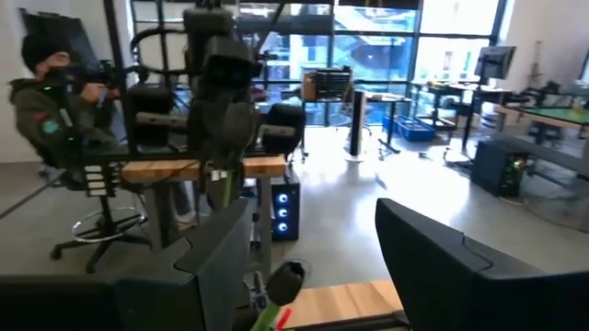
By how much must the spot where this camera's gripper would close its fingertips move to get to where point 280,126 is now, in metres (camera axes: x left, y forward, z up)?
(0.025, 0.244, 0.061)

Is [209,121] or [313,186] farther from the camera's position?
[313,186]

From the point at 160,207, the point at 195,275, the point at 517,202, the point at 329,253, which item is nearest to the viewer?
the point at 195,275

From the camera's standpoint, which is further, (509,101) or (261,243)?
(509,101)

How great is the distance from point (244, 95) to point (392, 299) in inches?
22.52

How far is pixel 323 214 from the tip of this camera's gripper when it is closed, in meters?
2.67

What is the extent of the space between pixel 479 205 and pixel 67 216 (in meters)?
3.76

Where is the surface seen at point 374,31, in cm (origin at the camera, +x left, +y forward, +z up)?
(-119.1, 436.6, 192.1)

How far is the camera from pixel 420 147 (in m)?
4.73

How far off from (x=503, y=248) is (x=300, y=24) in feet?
11.69

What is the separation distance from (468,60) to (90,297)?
5.63m

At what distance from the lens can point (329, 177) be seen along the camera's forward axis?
3.54m

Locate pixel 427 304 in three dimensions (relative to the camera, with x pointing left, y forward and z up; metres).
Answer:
(-0.034, 0.075, -0.036)

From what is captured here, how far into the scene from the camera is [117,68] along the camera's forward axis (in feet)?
4.36

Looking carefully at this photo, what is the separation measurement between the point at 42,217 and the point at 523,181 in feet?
15.18

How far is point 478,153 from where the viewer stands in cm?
332.3

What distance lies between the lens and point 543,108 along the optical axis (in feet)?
10.10

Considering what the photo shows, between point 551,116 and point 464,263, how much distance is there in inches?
142.95

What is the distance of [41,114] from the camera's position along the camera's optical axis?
149.2cm

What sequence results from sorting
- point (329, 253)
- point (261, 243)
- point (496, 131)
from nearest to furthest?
point (261, 243), point (329, 253), point (496, 131)

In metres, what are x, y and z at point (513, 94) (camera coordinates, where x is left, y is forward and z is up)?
(-2.431, 3.267, 0.756)

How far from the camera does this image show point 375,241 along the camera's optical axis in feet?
7.65

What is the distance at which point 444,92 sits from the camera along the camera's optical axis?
179.19 inches

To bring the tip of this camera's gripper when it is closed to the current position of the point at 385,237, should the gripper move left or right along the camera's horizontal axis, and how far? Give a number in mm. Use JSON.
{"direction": "right", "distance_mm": 20}

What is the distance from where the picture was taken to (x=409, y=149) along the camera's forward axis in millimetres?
4616

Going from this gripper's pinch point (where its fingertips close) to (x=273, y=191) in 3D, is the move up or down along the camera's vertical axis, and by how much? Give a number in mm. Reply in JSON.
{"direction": "down", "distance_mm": 190}
